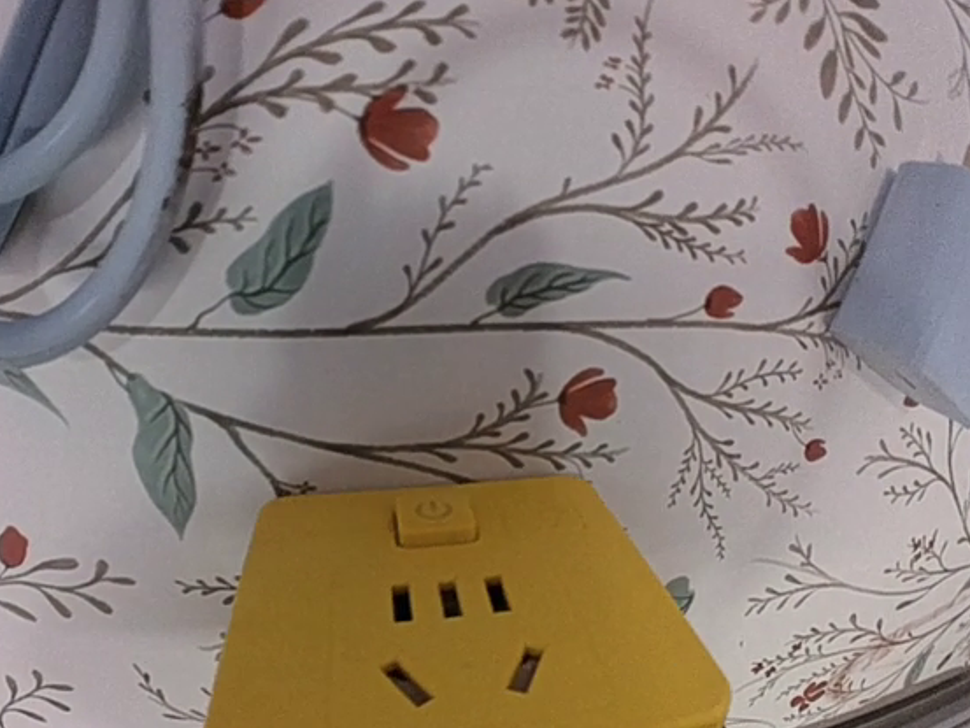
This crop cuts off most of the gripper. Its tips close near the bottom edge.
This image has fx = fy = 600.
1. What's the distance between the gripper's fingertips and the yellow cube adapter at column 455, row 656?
36 millimeters
